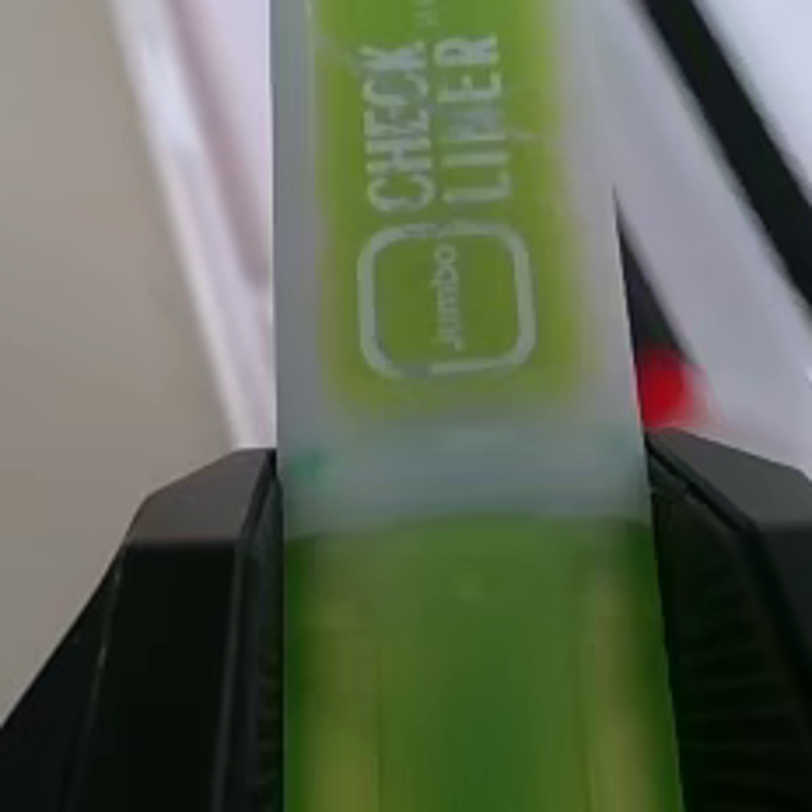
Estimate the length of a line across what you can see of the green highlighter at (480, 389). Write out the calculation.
Actual span ≈ 2.4 cm
Opposite edges: (282, 393), (632, 387)
Span in the image = √((632 − 282)² + (393 − 387)²) = 350 px
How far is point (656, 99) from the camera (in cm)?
24.2
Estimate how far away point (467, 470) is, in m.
0.09
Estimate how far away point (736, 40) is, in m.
0.24
